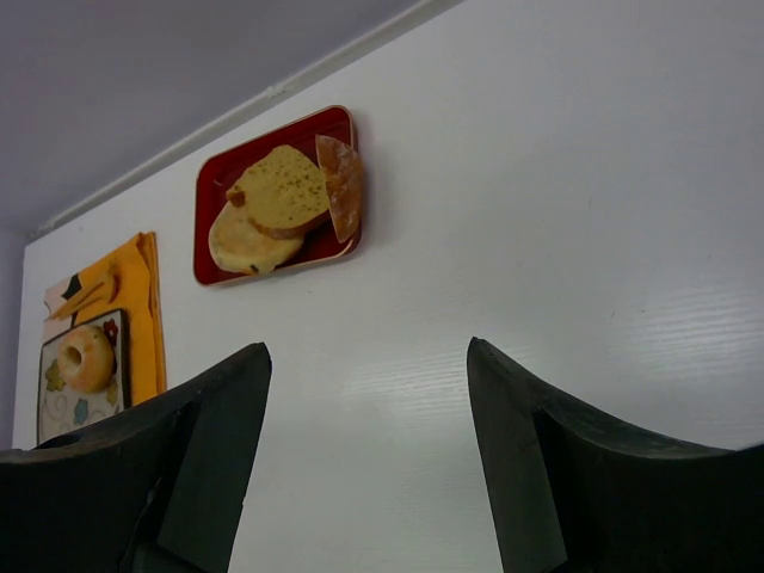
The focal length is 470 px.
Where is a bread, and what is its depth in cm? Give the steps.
Location: (340, 164)
Endpoints: (334, 138), (355, 230)
Apparent size = √((355 − 334)² + (230 − 138)²) = 94 px
True size ≈ 8.6 cm
Distance = focal length × true size ÷ apparent size = 470 × 8.6 ÷ 94 = 43.0 cm
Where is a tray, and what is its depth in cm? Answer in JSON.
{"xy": [219, 173], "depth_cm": 58.3}
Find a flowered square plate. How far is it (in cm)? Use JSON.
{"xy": [67, 408], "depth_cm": 66.6}
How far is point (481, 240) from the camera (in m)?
0.402
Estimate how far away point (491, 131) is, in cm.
41.5
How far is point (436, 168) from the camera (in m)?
0.438
